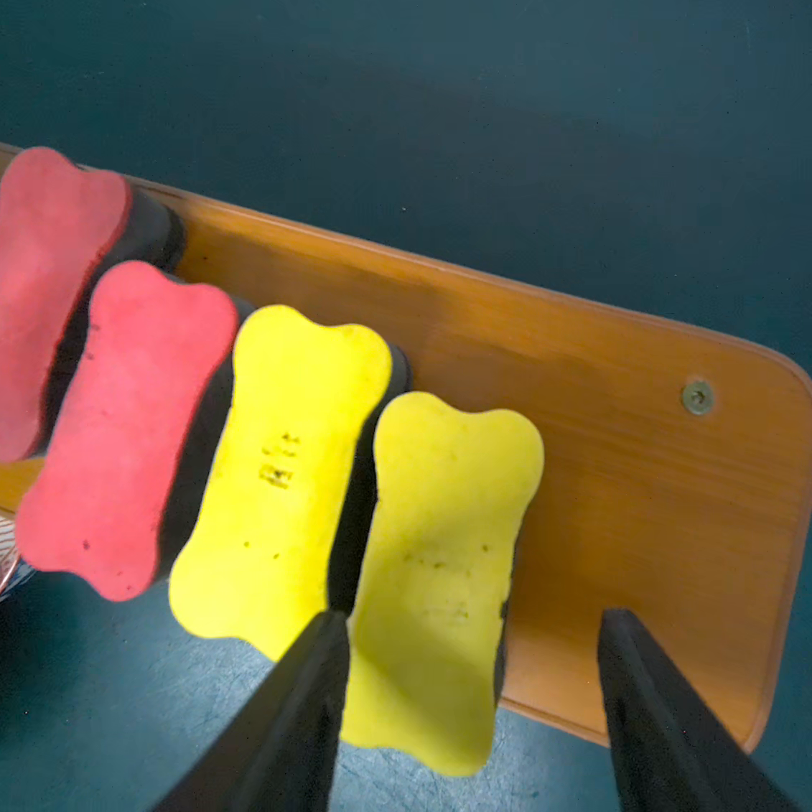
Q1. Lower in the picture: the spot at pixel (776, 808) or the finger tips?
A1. The spot at pixel (776, 808).

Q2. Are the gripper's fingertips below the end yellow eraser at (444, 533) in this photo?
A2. Yes.

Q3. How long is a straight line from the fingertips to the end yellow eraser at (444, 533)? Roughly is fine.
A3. Around 2 cm.

